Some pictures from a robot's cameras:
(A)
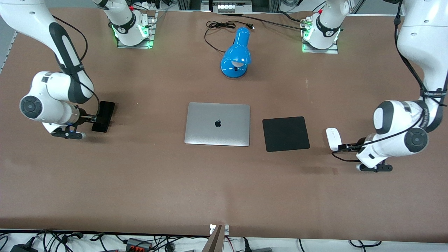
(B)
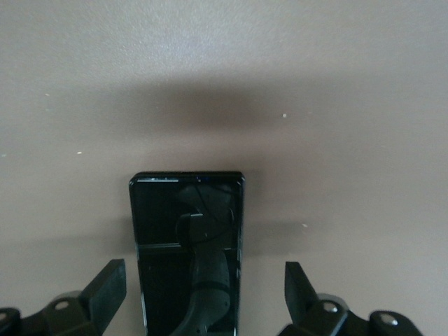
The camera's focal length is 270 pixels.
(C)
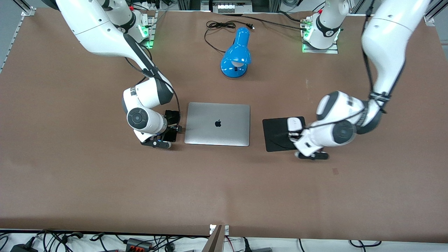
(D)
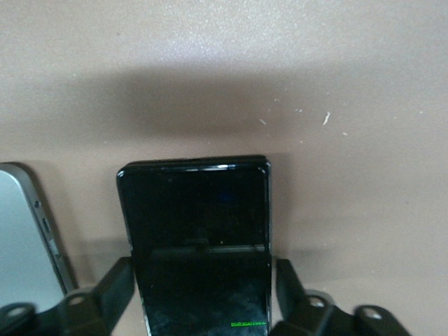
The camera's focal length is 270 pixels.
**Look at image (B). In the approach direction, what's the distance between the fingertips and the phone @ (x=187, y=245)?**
1.5 cm

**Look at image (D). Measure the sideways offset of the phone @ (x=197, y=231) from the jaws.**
0.3 cm to the left

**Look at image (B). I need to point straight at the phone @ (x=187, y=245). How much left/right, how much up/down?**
1.4 cm to the left, 0.8 cm up

